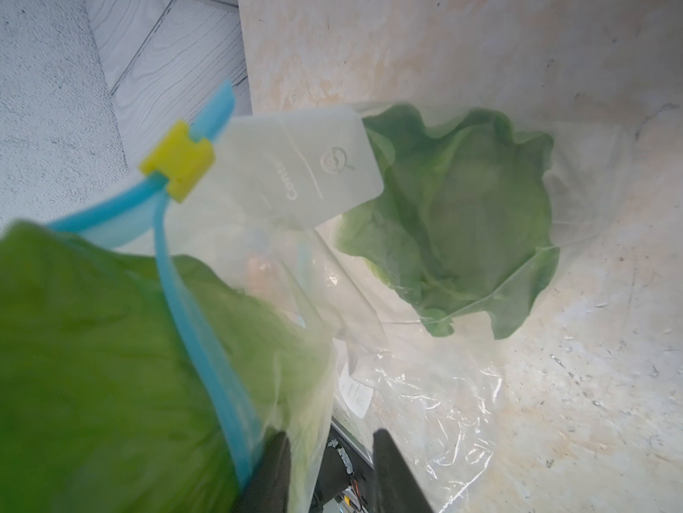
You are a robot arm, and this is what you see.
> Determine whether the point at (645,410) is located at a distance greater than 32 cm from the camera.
nope
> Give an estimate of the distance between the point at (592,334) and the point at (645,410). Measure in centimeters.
4.3 cm or so.
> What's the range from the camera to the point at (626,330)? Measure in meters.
Depth: 0.162 m.
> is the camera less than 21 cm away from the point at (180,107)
nope
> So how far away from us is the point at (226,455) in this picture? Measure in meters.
The camera is 0.077 m from the point at (226,455).
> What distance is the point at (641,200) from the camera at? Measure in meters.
The point at (641,200) sits about 0.151 m away.
